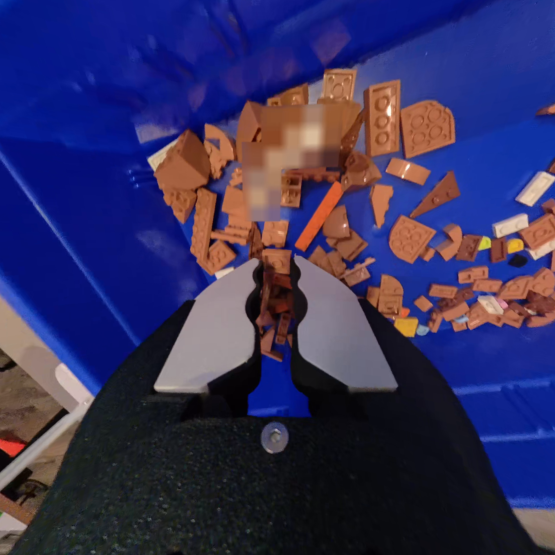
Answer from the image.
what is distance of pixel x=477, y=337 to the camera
16.7 cm
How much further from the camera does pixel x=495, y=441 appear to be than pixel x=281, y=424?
6.6 cm
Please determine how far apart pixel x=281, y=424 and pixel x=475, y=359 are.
16.7 cm
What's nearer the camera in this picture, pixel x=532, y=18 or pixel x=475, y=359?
pixel x=532, y=18
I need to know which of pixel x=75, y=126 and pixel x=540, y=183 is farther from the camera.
pixel x=540, y=183
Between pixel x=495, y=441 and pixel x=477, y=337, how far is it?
7.1 cm
